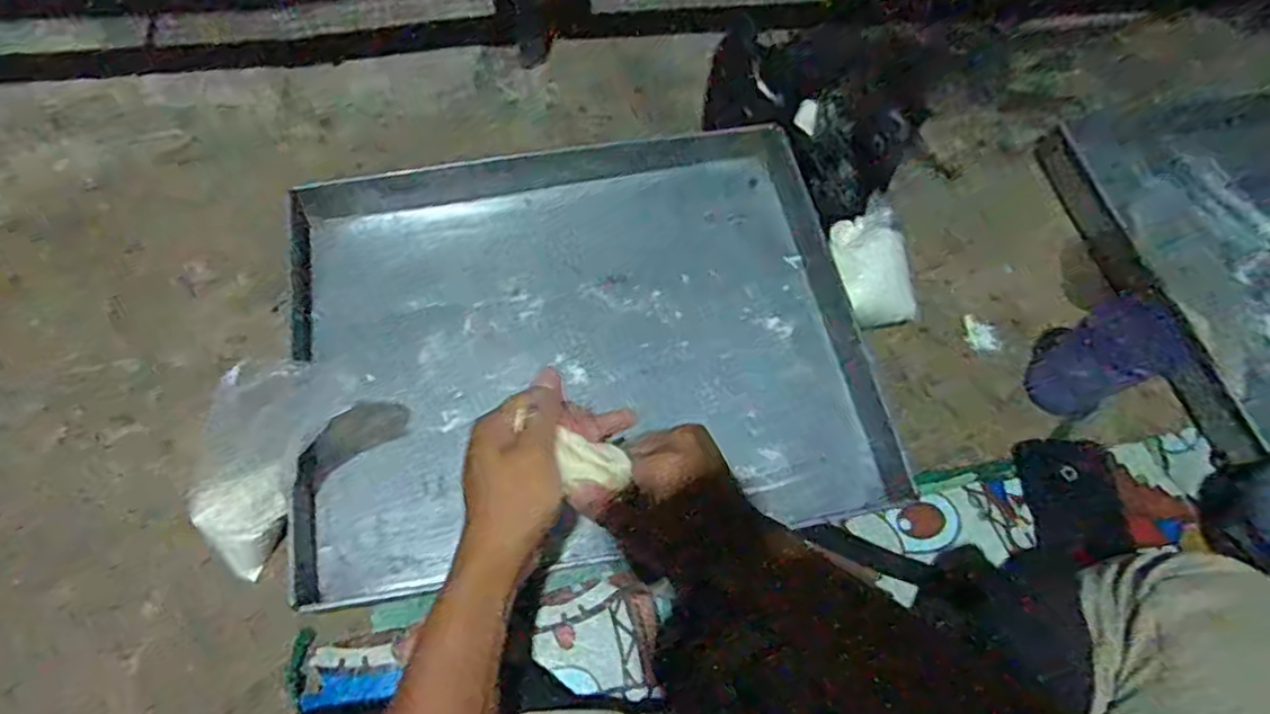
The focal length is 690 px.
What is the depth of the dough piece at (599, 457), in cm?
43.2
